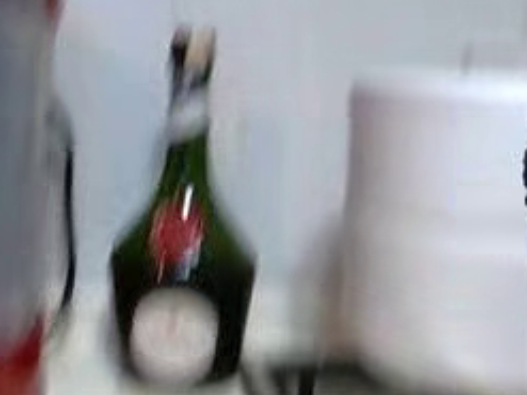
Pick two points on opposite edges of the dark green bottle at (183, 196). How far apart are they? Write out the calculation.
True size ≈ 23.0 cm
Endpoints: (183, 28), (183, 387)
Size in pixels = 387 − 28 = 359 px
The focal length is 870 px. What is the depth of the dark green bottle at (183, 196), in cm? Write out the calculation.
Depth = focal length × true size / size in pixels = 870 × 23.0 / 359 = 55.7 cm
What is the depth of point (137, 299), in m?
0.545
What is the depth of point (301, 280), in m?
0.647
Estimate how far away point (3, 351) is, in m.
0.472
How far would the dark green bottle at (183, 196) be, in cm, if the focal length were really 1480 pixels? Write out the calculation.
Depth = focal length × true size / size in pixels = 1480 × 23.0 / 359 = 94.8 cm
